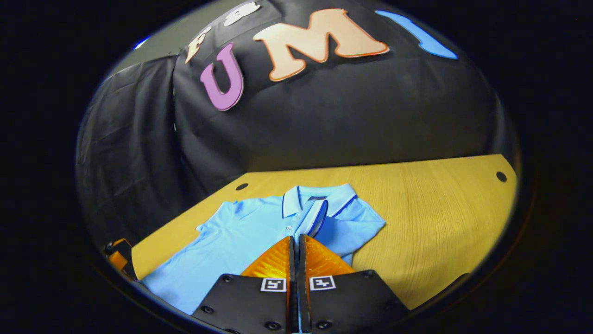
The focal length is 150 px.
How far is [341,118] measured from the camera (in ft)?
1.203

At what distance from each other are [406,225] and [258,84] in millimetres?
559

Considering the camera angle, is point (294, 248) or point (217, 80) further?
point (217, 80)

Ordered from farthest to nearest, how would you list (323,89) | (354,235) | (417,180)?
(323,89), (417,180), (354,235)

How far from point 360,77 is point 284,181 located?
0.416 meters

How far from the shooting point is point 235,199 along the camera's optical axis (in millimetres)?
436

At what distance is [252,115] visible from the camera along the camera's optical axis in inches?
18.60

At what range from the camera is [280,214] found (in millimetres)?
308

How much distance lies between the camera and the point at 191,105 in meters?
0.554

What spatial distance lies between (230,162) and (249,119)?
268mm

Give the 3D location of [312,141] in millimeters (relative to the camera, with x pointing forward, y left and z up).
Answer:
(441, -49, 103)

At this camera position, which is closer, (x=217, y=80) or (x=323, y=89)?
(x=323, y=89)

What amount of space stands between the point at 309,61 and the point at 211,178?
0.800 meters

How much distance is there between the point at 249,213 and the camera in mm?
343

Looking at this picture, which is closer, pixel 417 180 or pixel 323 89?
pixel 417 180

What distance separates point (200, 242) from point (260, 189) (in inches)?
10.33

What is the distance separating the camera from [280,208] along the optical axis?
33.1 cm

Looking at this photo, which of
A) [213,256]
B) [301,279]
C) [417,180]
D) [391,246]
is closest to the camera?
[301,279]

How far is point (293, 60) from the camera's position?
31.9cm

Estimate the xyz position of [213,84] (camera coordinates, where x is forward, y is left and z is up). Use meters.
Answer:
(0.445, 0.346, 0.411)

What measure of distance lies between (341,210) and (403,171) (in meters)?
0.201

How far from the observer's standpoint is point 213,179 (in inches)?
29.85

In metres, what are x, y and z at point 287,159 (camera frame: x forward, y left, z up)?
(0.523, 0.033, 0.048)
